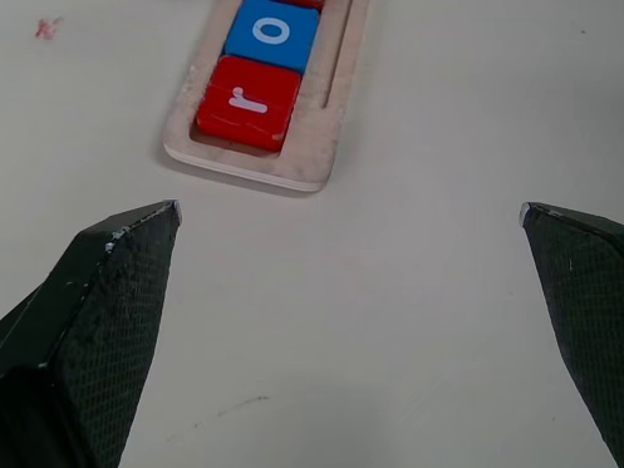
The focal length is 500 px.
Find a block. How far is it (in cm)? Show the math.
Position in the image: (273, 33)
Opposite edges: (234, 22), (312, 42)
Size in the image = √((312 − 234)² + (42 − 22)²) = 81 px
Physical size ≈ 3.1 cm
Distance = focal length × physical size ÷ size in the image = 500 × 3.1 ÷ 81 = 19.1 cm
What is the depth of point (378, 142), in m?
0.185
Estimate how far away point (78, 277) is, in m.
0.066
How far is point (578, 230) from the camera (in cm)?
8.3
